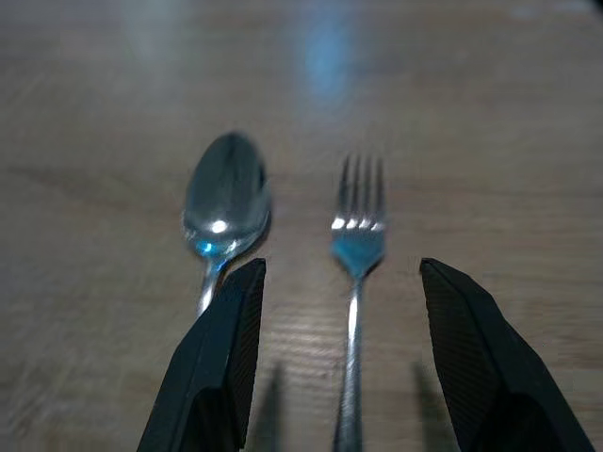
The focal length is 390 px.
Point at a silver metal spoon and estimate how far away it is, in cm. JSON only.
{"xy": [224, 201], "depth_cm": 15.7}
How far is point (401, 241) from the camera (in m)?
0.154
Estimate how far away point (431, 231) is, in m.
0.156
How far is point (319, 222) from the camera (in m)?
0.161
